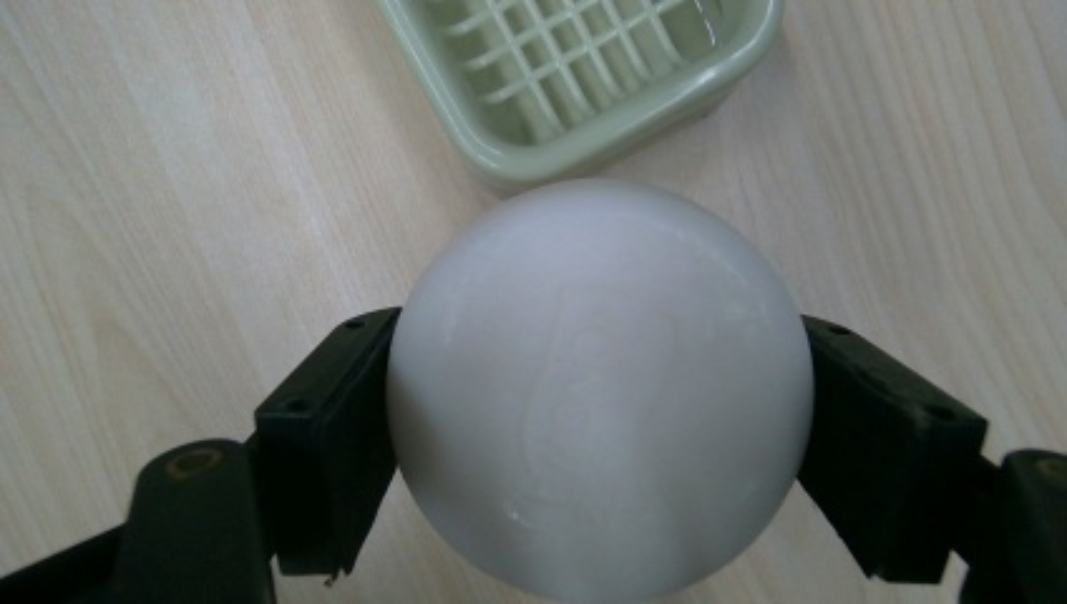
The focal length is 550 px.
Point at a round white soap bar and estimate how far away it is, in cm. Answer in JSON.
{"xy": [602, 361], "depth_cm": 6.9}
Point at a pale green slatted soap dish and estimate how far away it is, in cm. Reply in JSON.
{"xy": [557, 79], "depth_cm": 14.2}
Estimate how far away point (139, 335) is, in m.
0.163
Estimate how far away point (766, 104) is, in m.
0.157
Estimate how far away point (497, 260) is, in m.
0.071
